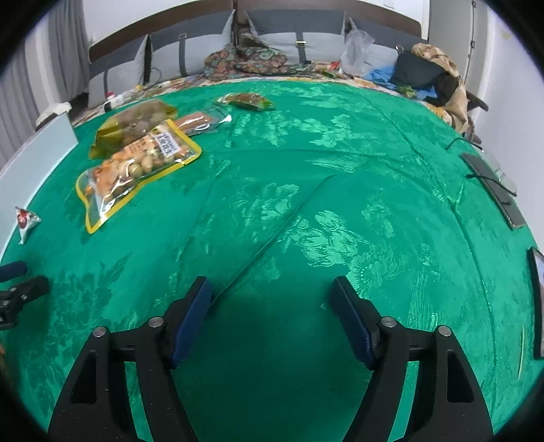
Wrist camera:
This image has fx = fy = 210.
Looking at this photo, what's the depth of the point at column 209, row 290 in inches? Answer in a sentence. It's roughly 4.4 inches from the lens.
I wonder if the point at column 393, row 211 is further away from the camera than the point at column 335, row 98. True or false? false
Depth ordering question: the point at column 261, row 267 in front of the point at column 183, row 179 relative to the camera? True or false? true
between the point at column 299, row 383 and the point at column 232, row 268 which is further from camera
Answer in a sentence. It's the point at column 232, row 268.
